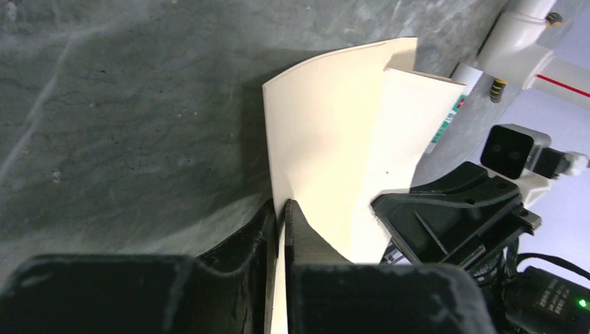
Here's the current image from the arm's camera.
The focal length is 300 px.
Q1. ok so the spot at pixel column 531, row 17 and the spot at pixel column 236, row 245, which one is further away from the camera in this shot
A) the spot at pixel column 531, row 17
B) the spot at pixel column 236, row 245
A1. A)

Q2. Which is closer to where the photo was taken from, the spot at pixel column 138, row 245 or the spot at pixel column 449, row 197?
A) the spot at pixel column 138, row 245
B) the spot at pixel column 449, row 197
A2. A)

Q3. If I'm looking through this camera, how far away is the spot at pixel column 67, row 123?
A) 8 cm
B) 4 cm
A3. A)

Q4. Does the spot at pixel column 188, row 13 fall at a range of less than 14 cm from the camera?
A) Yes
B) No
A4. A)

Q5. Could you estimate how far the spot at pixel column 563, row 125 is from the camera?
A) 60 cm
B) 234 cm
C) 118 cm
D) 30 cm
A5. A)

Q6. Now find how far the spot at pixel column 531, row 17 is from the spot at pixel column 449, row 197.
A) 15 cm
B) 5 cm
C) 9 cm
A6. A)

